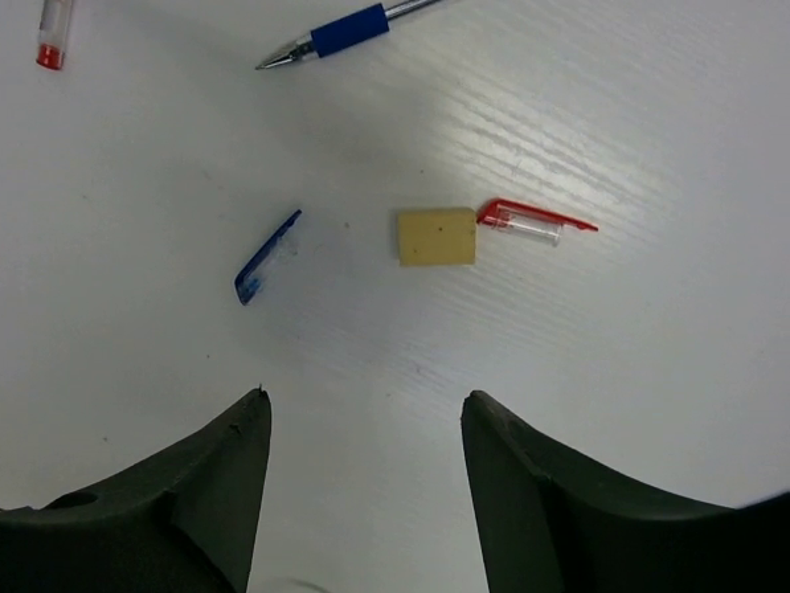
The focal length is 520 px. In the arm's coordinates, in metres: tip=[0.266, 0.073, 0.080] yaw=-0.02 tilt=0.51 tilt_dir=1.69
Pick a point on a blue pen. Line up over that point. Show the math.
Blue pen: at (364, 25)
Going straight down, the gripper lands at: (384, 298)
Gap right in the image ≈ -0.007 m
Gap up in the image ≈ 0.111 m
Image right, in the arm's axes = (cos(yaw), sin(yaw)) = (cos(-0.02), sin(-0.02)) = (1.000, -0.020)
Image up, in the arm's axes = (-sin(yaw), cos(yaw)) = (0.020, 1.000)
Move = gap right * image right + gap up * image up = -0.007 * (1.000, -0.020) + 0.111 * (0.020, 1.000) = (-0.005, 0.111) m
New position = tip + move = (0.266, 0.073) + (-0.005, 0.111) = (0.261, 0.184) m
Length of the move = sqrt((-0.005)^2 + 0.111^2) = 0.111 m
Lined up before moving (within 0.02 m)? 0.111 >= 0.02, so no
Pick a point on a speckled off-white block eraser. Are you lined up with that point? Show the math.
Speckled off-white block eraser: at (436, 237)
Going straight down, the gripper lands at: (384, 298)
Gap right in the image ≈ 0.022 m
Gap up in the image ≈ 0.031 m
Image right, in the arm's axes = (cos(yaw), sin(yaw)) = (cos(-0.02), sin(-0.02)) = (1.000, -0.020)
Image up, in the arm's axes = (-sin(yaw), cos(yaw)) = (0.020, 1.000)
Move = gap right * image right + gap up * image up = 0.022 * (1.000, -0.020) + 0.031 * (0.020, 1.000) = (0.023, 0.031) m
New position = tip + move = (0.266, 0.073) + (0.023, 0.031) = (0.289, 0.104) m
Length of the move = sqrt(0.023^2 + 0.031^2) = 0.039 m
Lined up (within 0.02 m)? 0.039 >= 0.02, so no
